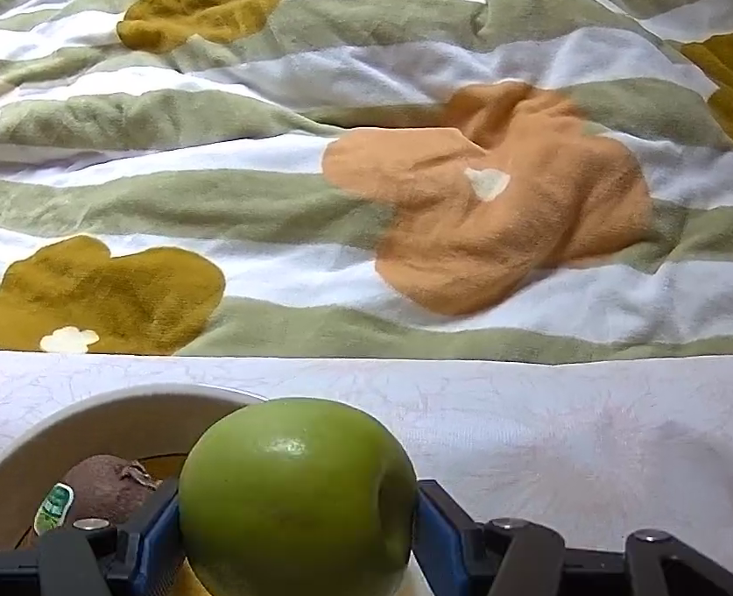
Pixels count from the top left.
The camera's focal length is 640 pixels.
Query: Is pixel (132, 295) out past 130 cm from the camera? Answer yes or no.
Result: no
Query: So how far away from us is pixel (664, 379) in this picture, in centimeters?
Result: 26.0 cm
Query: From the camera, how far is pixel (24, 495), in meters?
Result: 0.226 m
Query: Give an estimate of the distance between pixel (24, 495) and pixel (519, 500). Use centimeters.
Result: 19.3 cm
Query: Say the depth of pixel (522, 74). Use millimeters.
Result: 607 mm
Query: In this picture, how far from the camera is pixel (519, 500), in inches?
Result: 8.9 in
